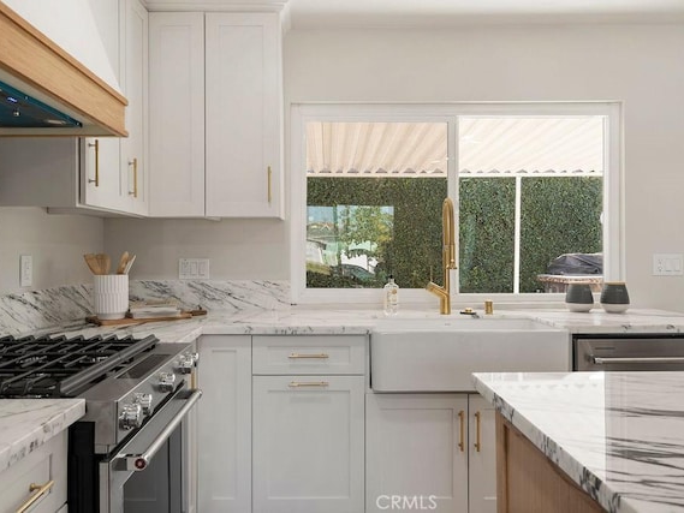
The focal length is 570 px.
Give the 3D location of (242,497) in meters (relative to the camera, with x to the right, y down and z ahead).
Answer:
(-0.42, 1.01, 2.37)

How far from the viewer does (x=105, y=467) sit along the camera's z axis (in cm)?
117

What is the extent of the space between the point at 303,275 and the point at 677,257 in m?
2.03

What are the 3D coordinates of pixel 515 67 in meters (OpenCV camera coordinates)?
(0.93, -1.02, 3.05)

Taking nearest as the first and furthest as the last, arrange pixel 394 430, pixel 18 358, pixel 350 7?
pixel 18 358 → pixel 394 430 → pixel 350 7

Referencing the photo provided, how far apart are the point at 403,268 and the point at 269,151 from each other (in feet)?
3.24

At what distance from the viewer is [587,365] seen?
2.36 m

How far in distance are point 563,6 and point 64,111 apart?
2.44 metres

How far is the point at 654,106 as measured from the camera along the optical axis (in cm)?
308

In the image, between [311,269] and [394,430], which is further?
[311,269]

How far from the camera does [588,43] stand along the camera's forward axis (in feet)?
10.0

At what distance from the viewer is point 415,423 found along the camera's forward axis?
2365mm

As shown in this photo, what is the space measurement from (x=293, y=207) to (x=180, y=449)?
1585 millimetres

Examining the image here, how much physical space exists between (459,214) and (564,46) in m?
1.06

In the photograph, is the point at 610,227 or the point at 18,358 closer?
the point at 18,358

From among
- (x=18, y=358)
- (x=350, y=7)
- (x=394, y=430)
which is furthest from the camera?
(x=350, y=7)

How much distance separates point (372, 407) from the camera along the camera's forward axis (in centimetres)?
236

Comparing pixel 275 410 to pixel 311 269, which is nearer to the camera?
pixel 275 410

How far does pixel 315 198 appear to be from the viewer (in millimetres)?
3122

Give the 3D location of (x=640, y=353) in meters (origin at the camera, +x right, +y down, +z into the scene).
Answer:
(1.25, 0.41, 2.37)

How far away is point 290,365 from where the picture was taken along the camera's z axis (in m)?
2.38

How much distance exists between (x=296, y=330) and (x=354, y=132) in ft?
4.23

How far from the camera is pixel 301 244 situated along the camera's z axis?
122 inches
